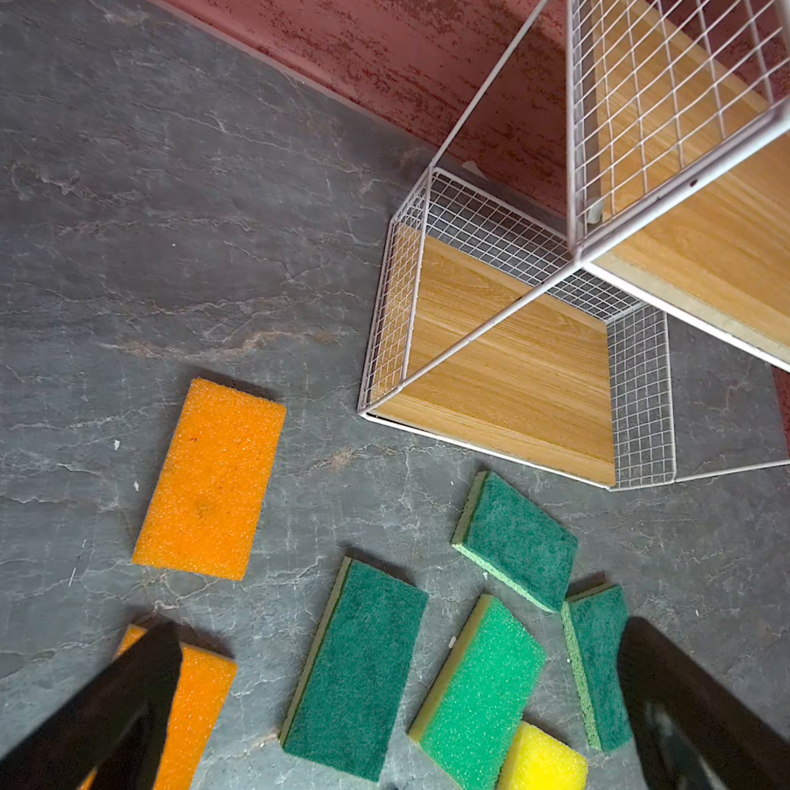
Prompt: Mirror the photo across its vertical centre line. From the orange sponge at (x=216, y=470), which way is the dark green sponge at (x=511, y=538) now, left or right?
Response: Left.

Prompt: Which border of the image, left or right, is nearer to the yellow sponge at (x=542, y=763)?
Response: Right.

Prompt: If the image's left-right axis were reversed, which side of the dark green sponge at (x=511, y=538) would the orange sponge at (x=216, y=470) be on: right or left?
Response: Right.

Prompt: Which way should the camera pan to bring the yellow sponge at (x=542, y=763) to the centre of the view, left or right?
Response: Right.

